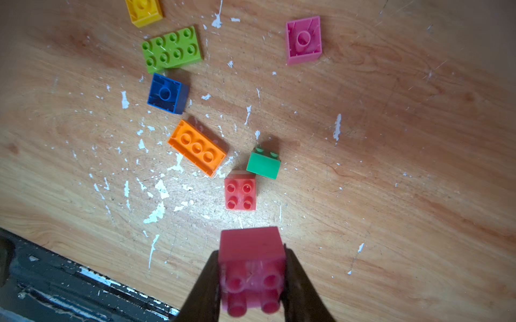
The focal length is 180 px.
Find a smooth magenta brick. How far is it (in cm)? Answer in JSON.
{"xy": [250, 242], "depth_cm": 8.9}
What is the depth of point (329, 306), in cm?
23.5
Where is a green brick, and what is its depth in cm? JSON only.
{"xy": [263, 164], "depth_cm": 18.5}
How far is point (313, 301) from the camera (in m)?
0.062
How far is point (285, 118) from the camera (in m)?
0.209
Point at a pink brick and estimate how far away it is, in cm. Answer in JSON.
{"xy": [251, 267], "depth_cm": 8.1}
